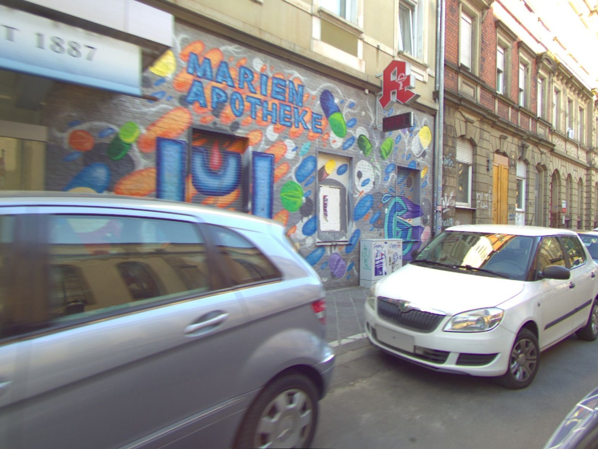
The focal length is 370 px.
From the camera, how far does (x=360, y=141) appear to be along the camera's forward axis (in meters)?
7.93

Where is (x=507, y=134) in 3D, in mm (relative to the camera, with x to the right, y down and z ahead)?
(7182, -2999, 12934)

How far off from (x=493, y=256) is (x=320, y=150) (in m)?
3.58

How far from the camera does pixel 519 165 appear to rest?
13.9 m

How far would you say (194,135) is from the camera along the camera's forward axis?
5634 millimetres

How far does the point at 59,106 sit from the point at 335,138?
4.75 metres

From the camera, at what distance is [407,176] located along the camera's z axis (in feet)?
31.0

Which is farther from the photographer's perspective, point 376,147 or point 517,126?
point 517,126

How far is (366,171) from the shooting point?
8.11 metres

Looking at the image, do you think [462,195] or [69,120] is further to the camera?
[462,195]

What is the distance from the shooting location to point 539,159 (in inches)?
603

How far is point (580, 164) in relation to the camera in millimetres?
19341

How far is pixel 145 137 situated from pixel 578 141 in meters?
21.3

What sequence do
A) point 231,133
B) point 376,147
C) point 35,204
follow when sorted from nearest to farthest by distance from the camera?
point 35,204 → point 231,133 → point 376,147

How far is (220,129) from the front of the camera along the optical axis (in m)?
5.69

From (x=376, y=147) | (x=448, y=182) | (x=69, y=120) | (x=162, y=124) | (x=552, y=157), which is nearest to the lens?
(x=69, y=120)

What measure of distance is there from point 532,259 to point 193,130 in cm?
468

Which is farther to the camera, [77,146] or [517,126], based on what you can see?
[517,126]

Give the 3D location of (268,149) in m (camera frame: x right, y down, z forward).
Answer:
(-0.53, -1.23, 6.34)

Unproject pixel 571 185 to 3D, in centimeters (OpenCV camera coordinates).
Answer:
(1372, -190, 1898)

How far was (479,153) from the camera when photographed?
37.7ft

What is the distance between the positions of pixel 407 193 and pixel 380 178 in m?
1.44

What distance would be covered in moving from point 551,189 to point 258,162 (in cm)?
1549
